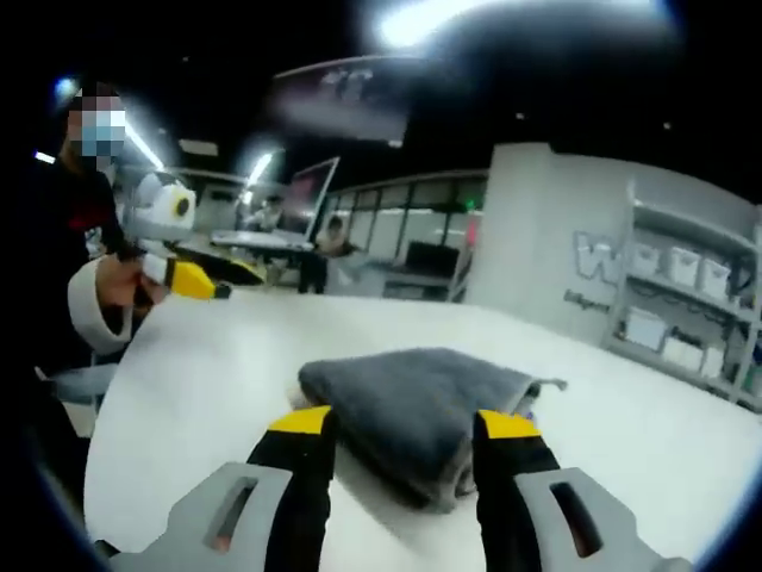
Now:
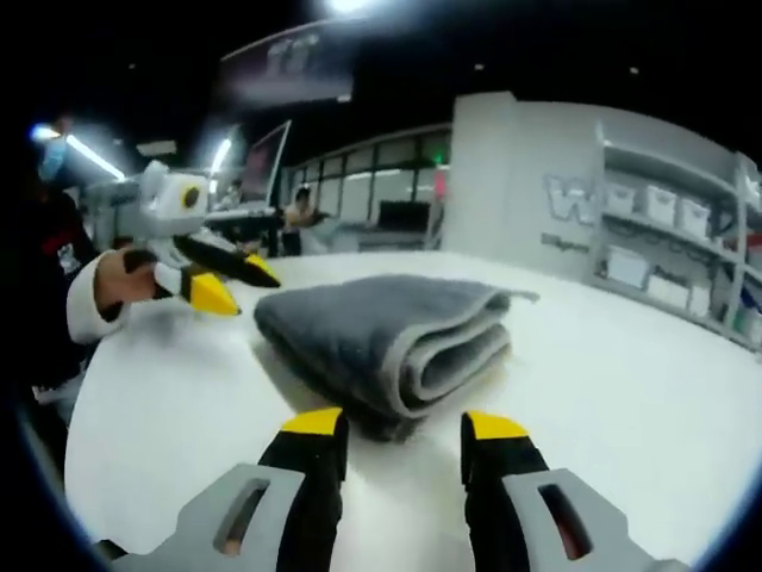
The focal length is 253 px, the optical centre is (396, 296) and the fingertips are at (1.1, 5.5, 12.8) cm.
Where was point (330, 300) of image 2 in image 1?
[374, 377]
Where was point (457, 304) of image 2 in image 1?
[499, 397]
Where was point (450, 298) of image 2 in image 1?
[491, 388]
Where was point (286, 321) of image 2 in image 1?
[334, 393]
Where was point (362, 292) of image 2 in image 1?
[404, 369]
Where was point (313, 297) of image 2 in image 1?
[357, 370]
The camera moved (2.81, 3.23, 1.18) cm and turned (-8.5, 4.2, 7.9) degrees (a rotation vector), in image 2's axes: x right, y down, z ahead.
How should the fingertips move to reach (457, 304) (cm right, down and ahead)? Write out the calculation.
In image 1: (499, 397)
Lens distortion: too large to triangulate
Depth by eye ≈ 17.0 cm
Right of the camera = (x - centre x) · depth / focal length = (457 - 396) · 17.0 / 253 = 4.1 cm
Down from the camera = (y - centre y) · depth / focal length = (304 - 296) · 17.0 / 253 = 0.5 cm
Offset = (right, down, depth) - fingertips = (4.1, 0.5, 17.0) - (1.1, 5.5, 12.8) = (3.0, -5.0, 4.2) cm
Between the fingers? no
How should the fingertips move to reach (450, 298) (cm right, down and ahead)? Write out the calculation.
In image 1: (491, 388)
Lens distortion: too large to triangulate
Depth by eye ≈ 18.6 cm
Right of the camera = (x - centre x) · depth / focal length = (450 - 396) · 18.6 / 253 = 4.0 cm
Down from the camera = (y - centre y) · depth / focal length = (298 - 296) · 18.6 / 253 = 0.1 cm
Offset = (right, down, depth) - fingertips = (4.0, 0.1, 18.6) - (1.1, 5.5, 12.8) = (2.9, -5.4, 5.8) cm
Between the fingers? no
